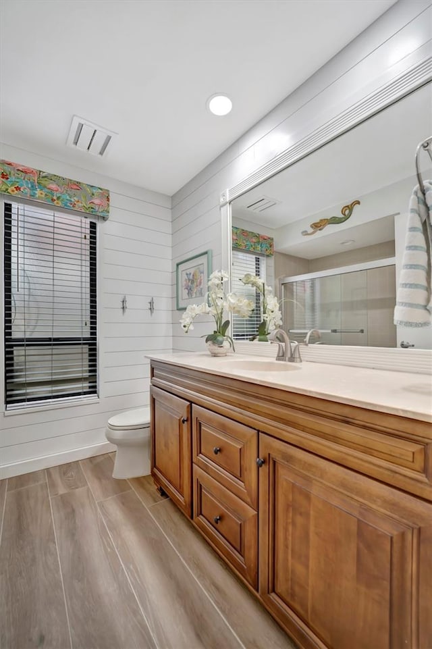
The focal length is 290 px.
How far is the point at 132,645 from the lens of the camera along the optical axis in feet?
3.26

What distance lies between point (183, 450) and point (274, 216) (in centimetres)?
151

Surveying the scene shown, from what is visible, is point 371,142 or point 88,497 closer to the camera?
point 371,142

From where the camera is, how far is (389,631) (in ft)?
2.22

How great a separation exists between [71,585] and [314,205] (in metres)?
2.17

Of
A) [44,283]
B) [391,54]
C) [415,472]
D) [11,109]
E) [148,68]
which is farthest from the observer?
[44,283]

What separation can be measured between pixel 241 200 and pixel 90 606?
7.61 feet

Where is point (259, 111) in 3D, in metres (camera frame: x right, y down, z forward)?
(0.28, -1.36, 1.83)

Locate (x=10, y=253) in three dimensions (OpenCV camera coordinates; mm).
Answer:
(-1566, -540, 2174)

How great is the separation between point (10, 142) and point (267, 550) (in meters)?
2.95

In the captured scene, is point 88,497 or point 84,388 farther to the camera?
point 84,388

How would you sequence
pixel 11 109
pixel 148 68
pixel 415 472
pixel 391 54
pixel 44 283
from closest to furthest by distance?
1. pixel 415 472
2. pixel 391 54
3. pixel 148 68
4. pixel 11 109
5. pixel 44 283

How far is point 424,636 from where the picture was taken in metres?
0.63

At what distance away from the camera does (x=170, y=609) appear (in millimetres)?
1120

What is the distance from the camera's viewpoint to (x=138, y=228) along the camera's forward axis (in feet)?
9.10

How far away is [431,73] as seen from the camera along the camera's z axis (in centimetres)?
110

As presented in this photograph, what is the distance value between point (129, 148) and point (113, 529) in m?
2.57

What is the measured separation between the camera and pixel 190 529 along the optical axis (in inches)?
60.9

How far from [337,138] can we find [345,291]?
2.56 ft

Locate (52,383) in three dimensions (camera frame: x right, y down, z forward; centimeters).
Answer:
(-135, 49, 236)

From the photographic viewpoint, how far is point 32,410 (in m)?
2.21

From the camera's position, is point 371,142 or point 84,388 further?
point 84,388

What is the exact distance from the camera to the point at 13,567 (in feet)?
4.29
